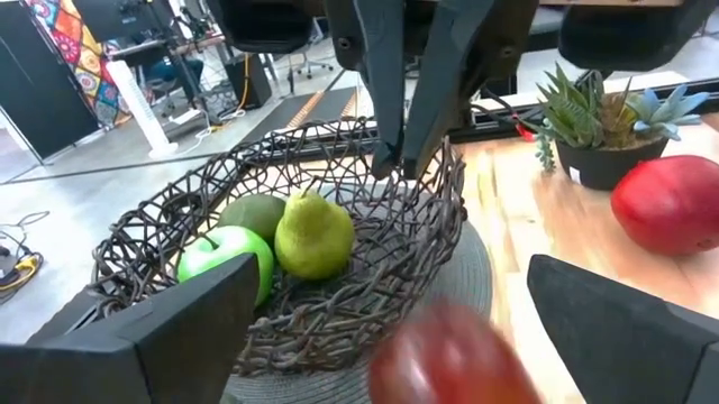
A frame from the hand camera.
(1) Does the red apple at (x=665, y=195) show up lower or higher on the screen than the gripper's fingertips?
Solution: higher
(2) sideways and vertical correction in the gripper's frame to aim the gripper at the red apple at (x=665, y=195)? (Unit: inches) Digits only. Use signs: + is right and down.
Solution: 8.6, 1.2
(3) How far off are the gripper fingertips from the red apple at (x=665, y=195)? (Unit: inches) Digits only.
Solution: 10.8
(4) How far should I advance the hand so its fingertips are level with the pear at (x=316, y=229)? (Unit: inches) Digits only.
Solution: 8.0
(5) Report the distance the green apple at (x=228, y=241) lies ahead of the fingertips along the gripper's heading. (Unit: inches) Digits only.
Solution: 7.6
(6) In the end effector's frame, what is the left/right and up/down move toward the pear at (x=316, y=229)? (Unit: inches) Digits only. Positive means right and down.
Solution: -2.1, 3.0
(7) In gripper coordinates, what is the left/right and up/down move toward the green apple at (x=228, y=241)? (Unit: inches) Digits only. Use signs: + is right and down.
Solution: -5.1, 3.3
